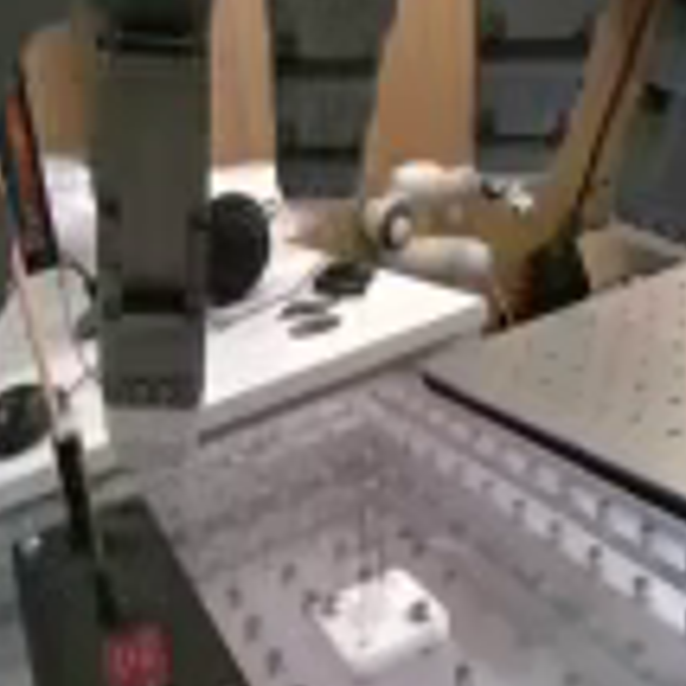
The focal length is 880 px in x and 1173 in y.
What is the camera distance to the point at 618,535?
0.35 m

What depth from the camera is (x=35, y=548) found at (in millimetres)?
415

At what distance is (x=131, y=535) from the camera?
40.9 centimetres

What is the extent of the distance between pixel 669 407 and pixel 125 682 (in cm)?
29.2

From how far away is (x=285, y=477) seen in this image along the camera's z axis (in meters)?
0.45

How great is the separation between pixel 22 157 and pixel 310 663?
863mm

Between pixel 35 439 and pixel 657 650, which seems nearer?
pixel 657 650

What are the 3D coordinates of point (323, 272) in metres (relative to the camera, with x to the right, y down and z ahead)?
(-0.025, -0.063, 1.108)

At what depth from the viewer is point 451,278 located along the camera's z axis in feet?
9.40

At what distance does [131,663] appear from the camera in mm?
283

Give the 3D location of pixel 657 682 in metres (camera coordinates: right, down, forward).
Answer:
(0.096, 0.079, 0.268)

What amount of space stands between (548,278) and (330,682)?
10.135 ft

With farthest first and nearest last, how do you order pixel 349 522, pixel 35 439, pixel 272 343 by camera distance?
1. pixel 272 343
2. pixel 35 439
3. pixel 349 522

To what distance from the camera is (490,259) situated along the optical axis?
2.91 m

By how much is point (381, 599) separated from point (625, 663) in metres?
0.09

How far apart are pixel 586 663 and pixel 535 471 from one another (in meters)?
0.13

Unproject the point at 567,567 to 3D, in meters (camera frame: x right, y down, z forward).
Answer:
(0.084, 0.064, 0.332)

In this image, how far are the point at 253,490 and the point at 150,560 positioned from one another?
3.14 inches

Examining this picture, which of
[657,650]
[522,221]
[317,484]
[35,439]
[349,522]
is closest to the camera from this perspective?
[657,650]

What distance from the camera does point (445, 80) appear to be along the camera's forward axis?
3024 millimetres

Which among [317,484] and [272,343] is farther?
[272,343]

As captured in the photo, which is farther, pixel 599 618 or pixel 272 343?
pixel 272 343

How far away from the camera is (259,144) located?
8.754 feet
